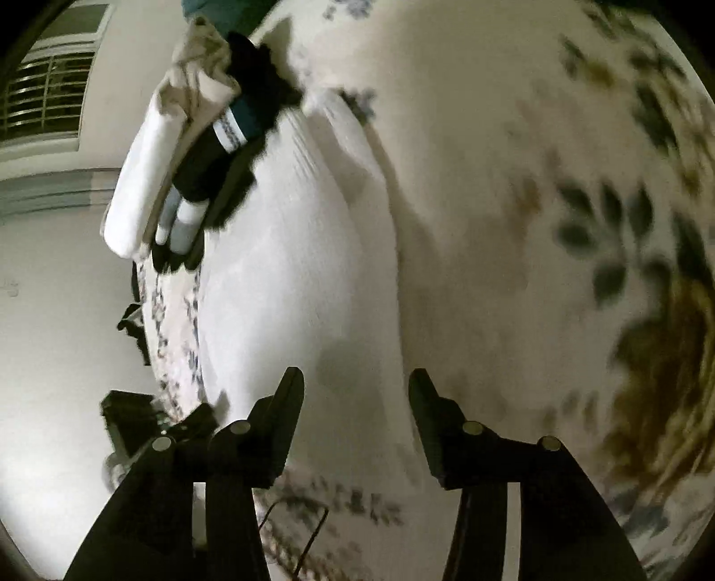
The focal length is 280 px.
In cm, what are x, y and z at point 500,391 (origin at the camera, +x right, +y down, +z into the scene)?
(9.0, 5.2, 14.0)

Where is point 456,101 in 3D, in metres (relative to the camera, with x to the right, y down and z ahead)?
(0.068, -0.130, 0.131)

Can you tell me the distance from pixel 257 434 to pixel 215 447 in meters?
0.014

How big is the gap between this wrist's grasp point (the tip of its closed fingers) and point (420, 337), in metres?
0.062

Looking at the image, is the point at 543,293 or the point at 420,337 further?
the point at 420,337

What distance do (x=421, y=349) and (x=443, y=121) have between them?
0.149m

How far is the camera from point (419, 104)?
14.6 centimetres

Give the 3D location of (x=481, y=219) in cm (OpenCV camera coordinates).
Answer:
(7.5, -4.8, 13.8)

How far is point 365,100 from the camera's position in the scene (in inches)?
6.66

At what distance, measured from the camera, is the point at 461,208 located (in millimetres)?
144

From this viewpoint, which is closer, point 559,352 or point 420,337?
point 559,352

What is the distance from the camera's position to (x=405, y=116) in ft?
0.506

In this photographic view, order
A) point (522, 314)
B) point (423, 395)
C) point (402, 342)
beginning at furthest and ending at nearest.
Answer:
point (402, 342) > point (522, 314) > point (423, 395)

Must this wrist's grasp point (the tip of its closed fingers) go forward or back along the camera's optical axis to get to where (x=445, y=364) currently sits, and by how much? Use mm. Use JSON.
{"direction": "forward", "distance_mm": 32}

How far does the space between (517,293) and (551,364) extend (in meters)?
0.046

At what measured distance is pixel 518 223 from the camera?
12.5 centimetres

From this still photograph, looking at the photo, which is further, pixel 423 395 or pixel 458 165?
pixel 458 165

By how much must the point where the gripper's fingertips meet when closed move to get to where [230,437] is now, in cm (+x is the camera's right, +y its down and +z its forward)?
(-3.8, 0.5, -5.7)

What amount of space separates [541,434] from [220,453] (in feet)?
0.552

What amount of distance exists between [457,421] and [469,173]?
13.4 centimetres

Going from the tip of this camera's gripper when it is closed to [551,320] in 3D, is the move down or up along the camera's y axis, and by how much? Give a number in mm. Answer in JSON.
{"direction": "up", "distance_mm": 27}

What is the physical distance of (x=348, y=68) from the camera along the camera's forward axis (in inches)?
6.76

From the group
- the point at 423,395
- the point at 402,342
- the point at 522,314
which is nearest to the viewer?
the point at 423,395

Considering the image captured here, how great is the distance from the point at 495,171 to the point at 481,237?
0.135 ft

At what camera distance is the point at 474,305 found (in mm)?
147

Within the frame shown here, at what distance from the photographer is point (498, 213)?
131 millimetres

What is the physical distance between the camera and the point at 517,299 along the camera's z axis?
0.131 m
